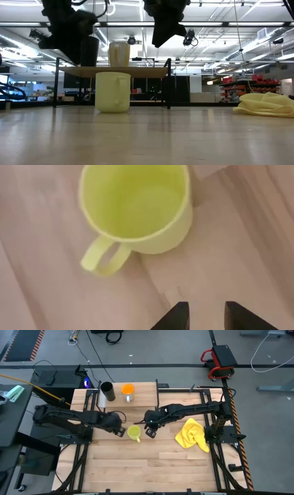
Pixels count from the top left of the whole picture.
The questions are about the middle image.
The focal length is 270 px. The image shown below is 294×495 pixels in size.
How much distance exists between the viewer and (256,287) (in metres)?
0.27

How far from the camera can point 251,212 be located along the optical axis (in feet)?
0.92

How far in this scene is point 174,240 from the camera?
0.845ft

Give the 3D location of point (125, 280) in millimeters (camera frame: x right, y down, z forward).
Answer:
(-22, 37, 296)

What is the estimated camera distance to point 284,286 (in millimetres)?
259

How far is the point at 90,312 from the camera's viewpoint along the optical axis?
0.979 ft

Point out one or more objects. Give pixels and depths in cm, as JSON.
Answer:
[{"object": "yellow-green mug", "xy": [136, 194], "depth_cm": 30.3}]

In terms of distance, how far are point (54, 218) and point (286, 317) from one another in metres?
0.28

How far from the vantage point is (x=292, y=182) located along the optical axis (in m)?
0.28

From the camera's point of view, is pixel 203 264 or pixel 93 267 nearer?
pixel 93 267

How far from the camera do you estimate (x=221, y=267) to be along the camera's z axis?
0.906 feet

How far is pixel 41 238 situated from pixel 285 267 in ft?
0.90

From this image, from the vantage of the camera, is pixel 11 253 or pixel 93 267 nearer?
pixel 93 267

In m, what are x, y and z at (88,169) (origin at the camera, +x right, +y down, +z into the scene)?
(-0.045, -0.061, 0.222)

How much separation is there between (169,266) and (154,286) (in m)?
0.03

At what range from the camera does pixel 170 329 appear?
77 millimetres

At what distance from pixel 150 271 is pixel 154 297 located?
28 millimetres
